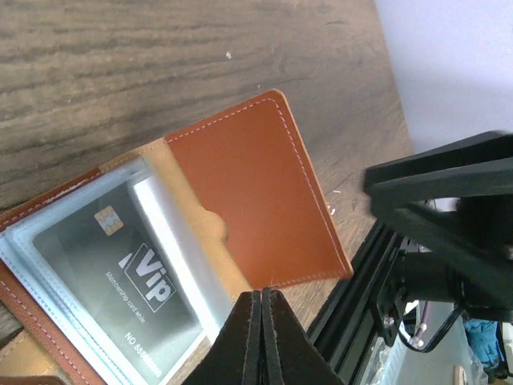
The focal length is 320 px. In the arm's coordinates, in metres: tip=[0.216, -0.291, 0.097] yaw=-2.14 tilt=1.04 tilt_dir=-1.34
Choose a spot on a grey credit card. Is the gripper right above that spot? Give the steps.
Grey credit card: at (120, 277)
Going straight down, the gripper lands at: (138, 297)
Offset right in the image ≈ -0.010 m
Offset up in the image ≈ 0.009 m
Image right, in the arm's axes = (cos(yaw), sin(yaw)) = (cos(-2.14), sin(-2.14)) = (-0.539, -0.842)
Image up, in the arm's axes = (-sin(yaw), cos(yaw)) = (0.842, -0.539)
Move = offset right × image right + offset up × image up = -0.010 × (-0.539, -0.842) + 0.009 × (0.842, -0.539) = (0.013, 0.004) m
New position = tip + move = (0.216, -0.291) + (0.013, 0.004) = (0.229, -0.287) m
Length of the move = √(0.013² + 0.004²) = 0.014 m
Lined up (within 0.02 m)? 0.014 < 0.02, so yes
